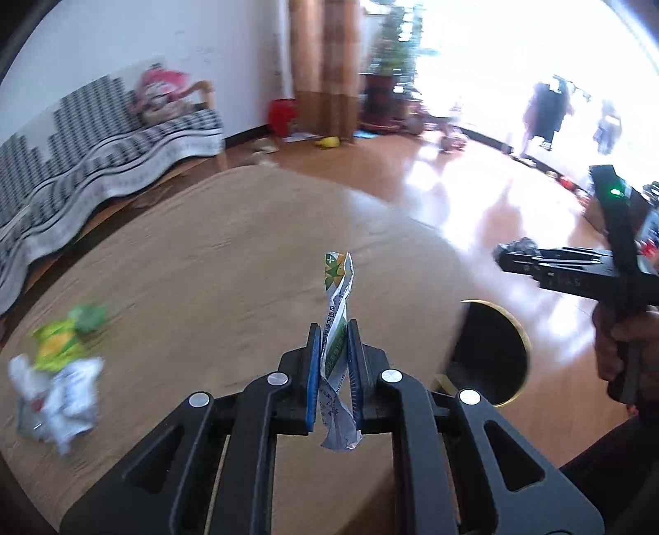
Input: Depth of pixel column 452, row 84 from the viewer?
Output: 2.10 metres
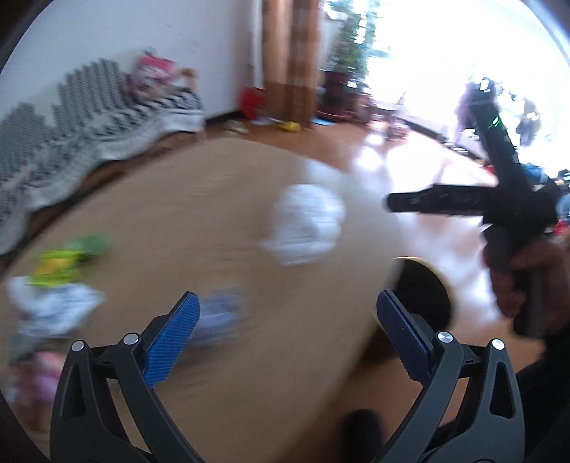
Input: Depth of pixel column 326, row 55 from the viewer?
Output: 1.71 metres
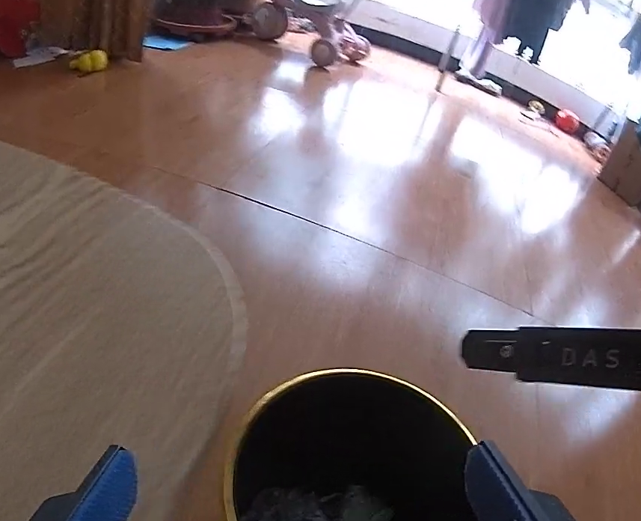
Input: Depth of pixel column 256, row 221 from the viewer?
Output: 1.02 metres
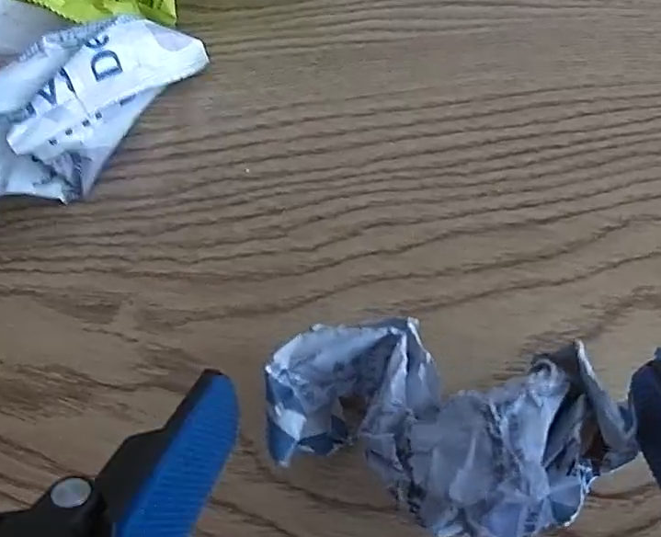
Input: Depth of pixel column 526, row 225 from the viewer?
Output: 0.15 metres
